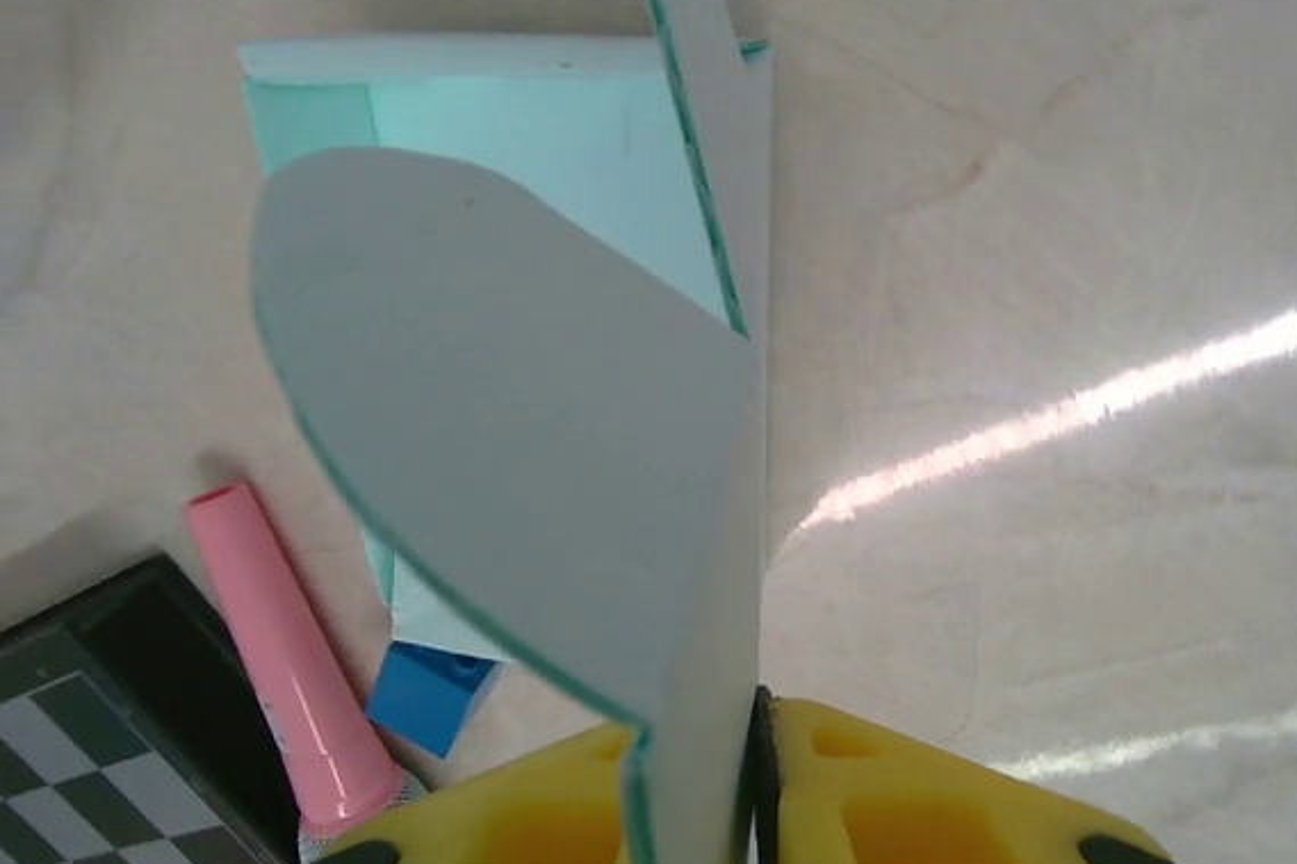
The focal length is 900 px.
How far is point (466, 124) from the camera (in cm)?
21.6
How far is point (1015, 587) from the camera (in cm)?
24.7
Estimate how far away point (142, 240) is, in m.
0.278
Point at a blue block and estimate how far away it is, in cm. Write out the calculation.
Location: (427, 694)
Edge pixels: (380, 672), (473, 711)
Span in the image = √((473 − 380)² + (711 − 672)²) = 101 px
Actual span ≈ 3.3 cm
Distance = focal length × actual span / span in the image = 900 × 3.3 / 101 = 29.4 cm
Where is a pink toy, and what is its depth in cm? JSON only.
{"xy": [347, 778], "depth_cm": 32.0}
